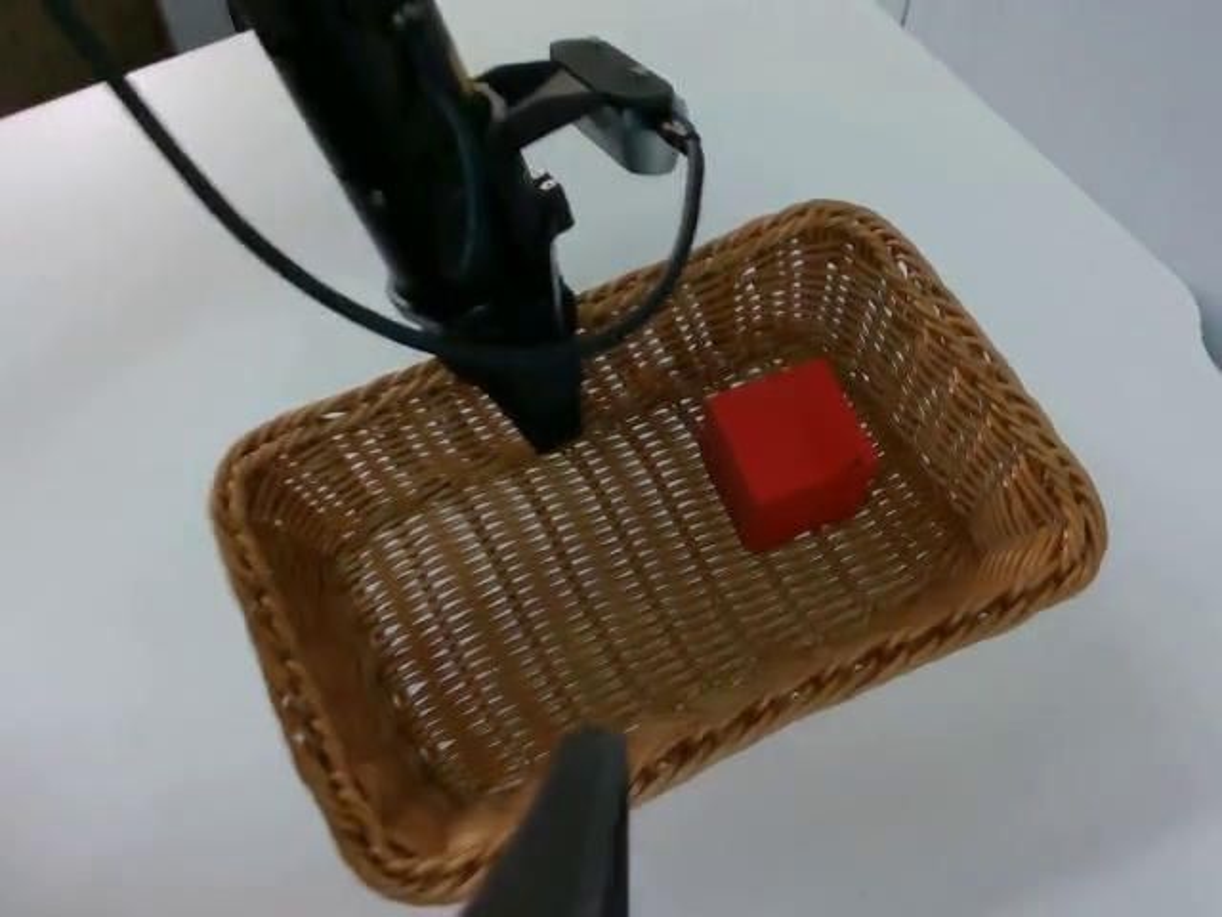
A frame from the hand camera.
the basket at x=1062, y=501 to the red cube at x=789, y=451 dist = 11.5 cm
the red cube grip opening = 7.4 cm
